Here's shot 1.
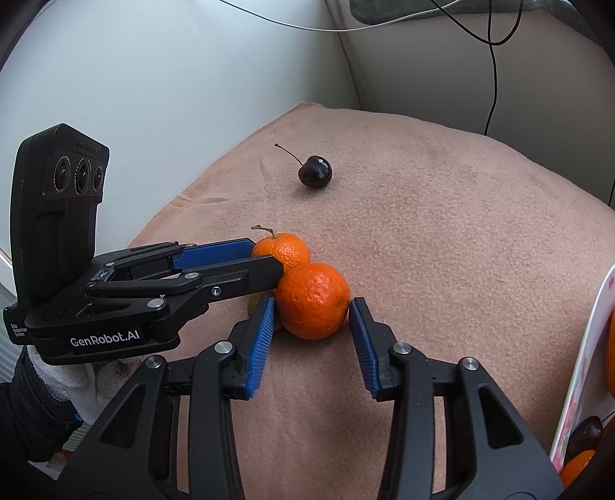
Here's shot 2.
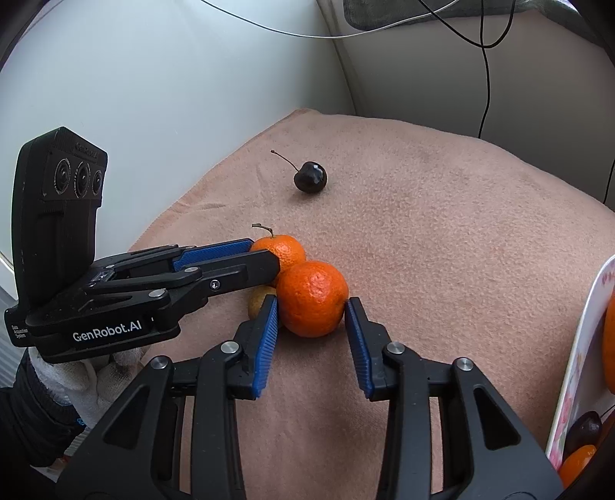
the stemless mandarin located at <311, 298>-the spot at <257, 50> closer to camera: The stemless mandarin located at <311, 298>.
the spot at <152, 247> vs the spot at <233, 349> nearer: The spot at <233, 349>.
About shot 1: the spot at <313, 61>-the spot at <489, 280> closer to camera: The spot at <489, 280>.
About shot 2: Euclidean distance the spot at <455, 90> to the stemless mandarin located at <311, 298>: 0.354 m.
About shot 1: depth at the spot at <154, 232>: 0.248 m.
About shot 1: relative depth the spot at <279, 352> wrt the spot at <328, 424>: 0.033 m.
